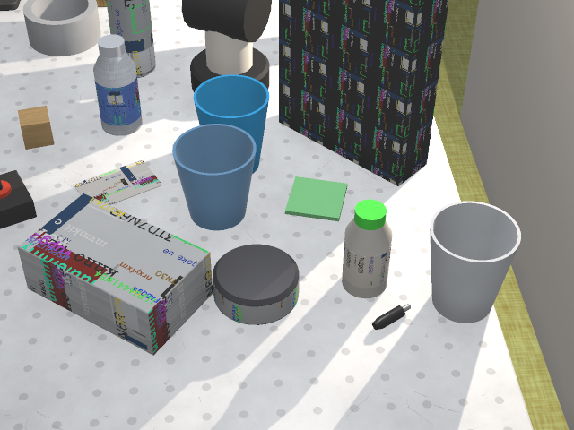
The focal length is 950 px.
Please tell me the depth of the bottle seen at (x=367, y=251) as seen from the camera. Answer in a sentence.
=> From where the picture was taken, the bottle seen at (x=367, y=251) is about 35.9 in away.
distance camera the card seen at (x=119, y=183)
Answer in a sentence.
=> The card seen at (x=119, y=183) appears at a camera distance of 42.7 in.
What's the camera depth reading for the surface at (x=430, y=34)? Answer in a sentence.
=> The surface at (x=430, y=34) appears at a camera distance of 38.4 in.
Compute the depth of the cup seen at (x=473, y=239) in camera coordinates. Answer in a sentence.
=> In camera coordinates, the cup seen at (x=473, y=239) has a depth of 37.0 in.
